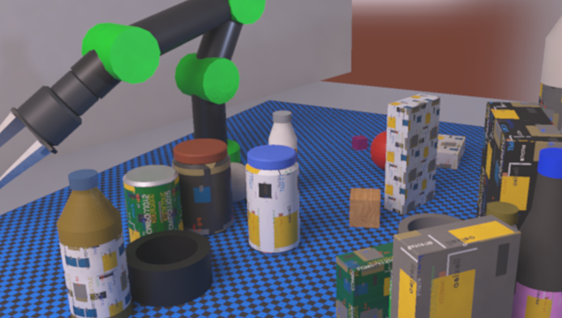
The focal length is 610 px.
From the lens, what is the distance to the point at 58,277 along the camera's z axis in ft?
2.612

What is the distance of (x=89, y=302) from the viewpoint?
0.672 metres

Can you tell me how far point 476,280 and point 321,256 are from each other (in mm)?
358

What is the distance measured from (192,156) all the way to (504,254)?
478mm

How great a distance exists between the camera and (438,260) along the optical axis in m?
0.467

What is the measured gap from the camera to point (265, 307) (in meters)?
0.718

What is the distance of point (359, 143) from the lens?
1.234m

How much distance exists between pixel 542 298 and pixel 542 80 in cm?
65.6

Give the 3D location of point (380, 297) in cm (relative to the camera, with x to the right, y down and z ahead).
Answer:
(10.7, 14.9, 65.9)

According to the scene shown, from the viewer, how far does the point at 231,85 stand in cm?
111.9

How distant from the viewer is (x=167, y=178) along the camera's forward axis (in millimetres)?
815

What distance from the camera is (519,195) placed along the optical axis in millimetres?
651

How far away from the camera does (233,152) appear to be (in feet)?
3.776

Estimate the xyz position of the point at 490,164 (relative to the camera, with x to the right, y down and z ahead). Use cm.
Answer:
(25.2, 0.6, 73.6)

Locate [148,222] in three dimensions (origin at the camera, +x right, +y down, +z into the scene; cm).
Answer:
(-17.6, 8.5, 81.9)

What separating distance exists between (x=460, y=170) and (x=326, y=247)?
15.22 inches

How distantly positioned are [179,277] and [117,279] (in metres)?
0.073

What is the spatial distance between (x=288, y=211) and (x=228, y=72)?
0.383m
